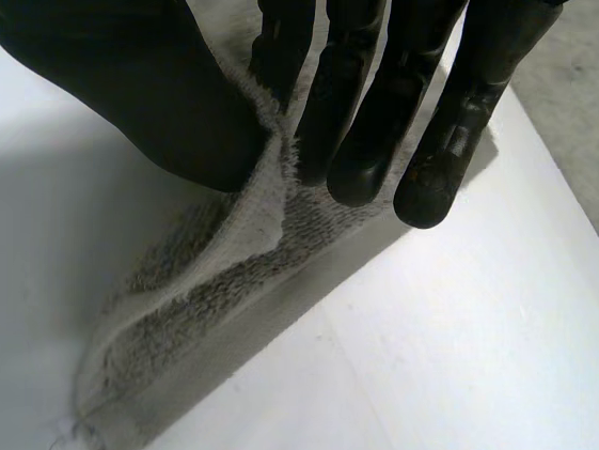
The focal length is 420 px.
**What is the depth value of point <489, 421>?**
about 23.0 centimeters

**How far is point <598, 173> from me, looking through this camera?**
about 55.9 centimeters

**Which sits further from the lens, point <52, 205> or point <284, 410>?**
point <284, 410>

**Please report the distance between the lens and point <353, 407>.**
about 17.3 centimeters

**Compare the depth of point <498, 127> and point <434, 344>; which is closer to the camera?**
point <434, 344>

**Work out how far point <598, 173> is from point <353, 407>.**
about 55.8 centimeters

**Kindly provide the distance between point <489, 421> and point <434, 344>.**
about 5.4 centimeters

